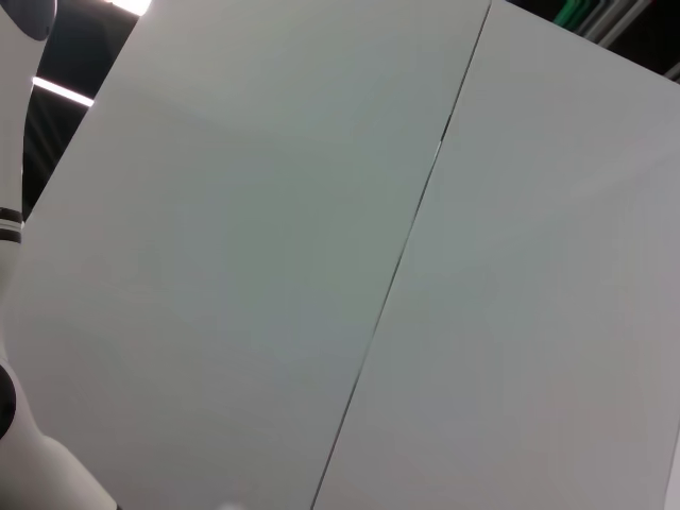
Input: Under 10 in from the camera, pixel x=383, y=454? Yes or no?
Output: No.
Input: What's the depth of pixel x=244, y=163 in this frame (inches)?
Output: 28.9 in.
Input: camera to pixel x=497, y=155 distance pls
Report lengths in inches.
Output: 31.3 in.
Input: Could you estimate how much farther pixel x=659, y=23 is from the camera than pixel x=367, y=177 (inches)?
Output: 79.4 in.
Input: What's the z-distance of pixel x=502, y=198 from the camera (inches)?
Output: 31.0 in.
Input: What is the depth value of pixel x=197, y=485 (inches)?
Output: 25.9 in.
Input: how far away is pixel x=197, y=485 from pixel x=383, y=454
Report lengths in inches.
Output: 7.7 in.
